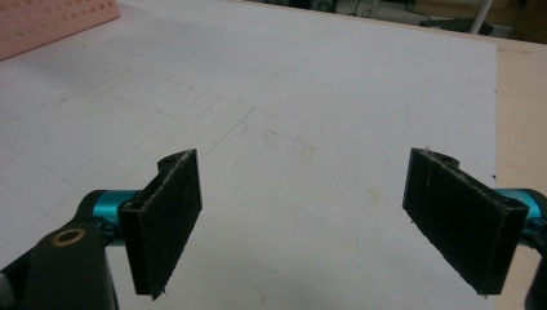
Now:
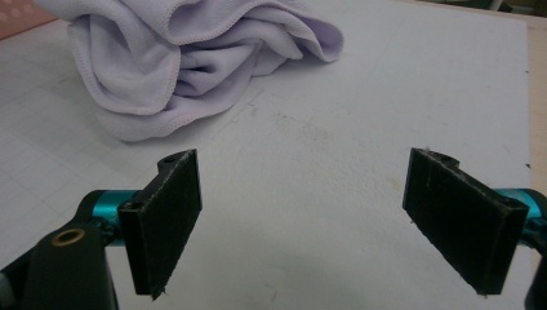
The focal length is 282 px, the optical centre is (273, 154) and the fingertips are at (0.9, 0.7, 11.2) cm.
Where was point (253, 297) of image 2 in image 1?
[244, 300]
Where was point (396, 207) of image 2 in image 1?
[375, 215]
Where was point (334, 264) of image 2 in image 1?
[318, 268]
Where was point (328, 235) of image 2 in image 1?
[313, 242]
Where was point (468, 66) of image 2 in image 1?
[444, 85]
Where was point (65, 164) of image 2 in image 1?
[66, 179]
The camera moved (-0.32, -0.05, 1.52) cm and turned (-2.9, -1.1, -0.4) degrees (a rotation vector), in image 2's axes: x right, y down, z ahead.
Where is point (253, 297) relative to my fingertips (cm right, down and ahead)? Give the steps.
Same point in image 1: (244, 300)
Lens distortion: small
With the camera's turn undone = (244, 300) rotated by (2.9, 1.1, 0.4) degrees = (249, 282)
Shift in y = 282 - 297 = -15 px
Pixels from centre = 282 - 154 = 128 px
Depth = (focal length * move down - pixels from centre * move ahead) / shift = (282 * (-0.05) - 128 * 1.52) / (-15) = (-14.1 - 194.56) / (-15) = -208.66 / (-15) = 13.9 cm
Right of the camera = (x - centre x) * depth / focal length = (253 - 273) * 13.9 / 282 = -1.0 cm
Down from the camera = (y - centre y) * depth / focal length = (297 - 154) * 13.9 / 282 = 7.0 cm
From the fingertips = (right, down, depth) - fingertips = (-1.0, 7.0, 13.9) - (0.9, 0.7, 11.2) = (-1.9, 6.3, 2.7) cm
Between the fingers? no
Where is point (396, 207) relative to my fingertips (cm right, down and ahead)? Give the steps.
Same point in image 1: (375, 215)
Lens distortion: small
With the camera's turn undone = (375, 215) rotated by (2.9, 1.1, 0.4) degrees = (380, 201)
Shift in x = 380 - 396 = -16 px
Pixels from centre = 380 - 273 = 107 px
Depth = (focal length * move right - pixels from centre * move ahead) / shift = (282 * (-0.32) - 107 * 1.52) / (-16) = (-90.24 - 162.64) / (-16) = -252.88 / (-16) = 15.8 cm
Right of the camera = (x - centre x) * depth / focal length = (396 - 273) * 15.8 / 282 = 6.9 cm
Down from the camera = (y - centre y) * depth / focal length = (207 - 154) * 15.8 / 282 = 3.0 cm
From the fingertips = (right, down, depth) - fingertips = (6.9, 3.0, 15.8) - (0.9, 0.7, 11.2) = (6.0, 2.3, 4.6) cm
Between the fingers? no
